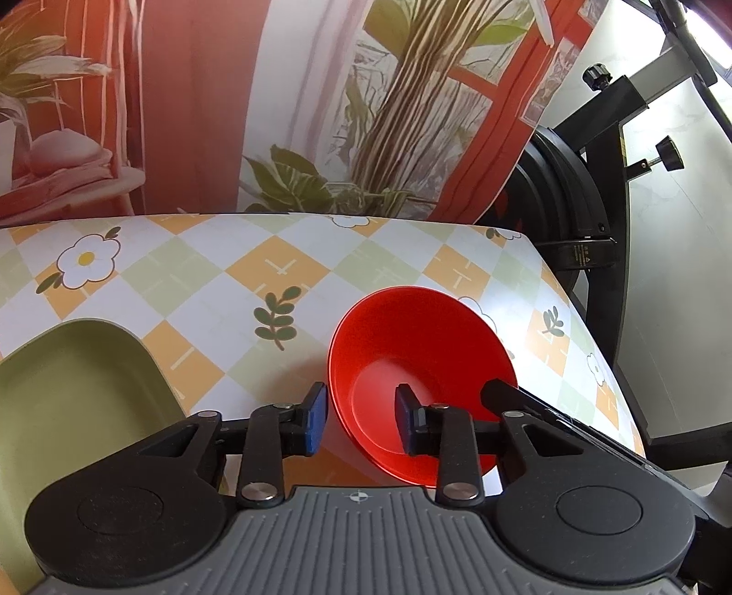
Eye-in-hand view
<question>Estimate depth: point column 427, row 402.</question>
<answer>21.5 cm</answer>
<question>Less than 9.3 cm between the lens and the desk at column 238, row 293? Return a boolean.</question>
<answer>false</answer>
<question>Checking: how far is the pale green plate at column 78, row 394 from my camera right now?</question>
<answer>13.8 cm</answer>
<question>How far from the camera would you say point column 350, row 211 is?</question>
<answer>45.7 cm</answer>
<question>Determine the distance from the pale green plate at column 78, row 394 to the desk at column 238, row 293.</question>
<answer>12.9 cm</answer>
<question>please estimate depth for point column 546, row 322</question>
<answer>31.5 cm</answer>
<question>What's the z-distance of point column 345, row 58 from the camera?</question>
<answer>27.7 cm</answer>
